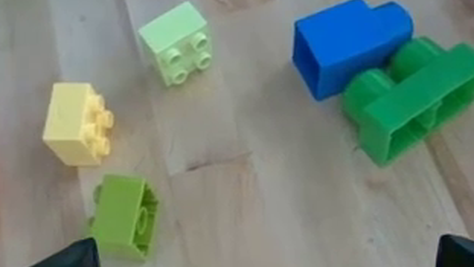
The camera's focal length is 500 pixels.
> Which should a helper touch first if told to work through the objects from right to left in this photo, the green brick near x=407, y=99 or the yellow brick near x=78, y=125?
the green brick
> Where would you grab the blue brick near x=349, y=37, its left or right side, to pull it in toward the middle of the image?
left
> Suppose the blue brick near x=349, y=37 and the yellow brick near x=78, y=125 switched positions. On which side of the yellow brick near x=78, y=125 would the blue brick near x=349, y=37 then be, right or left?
left
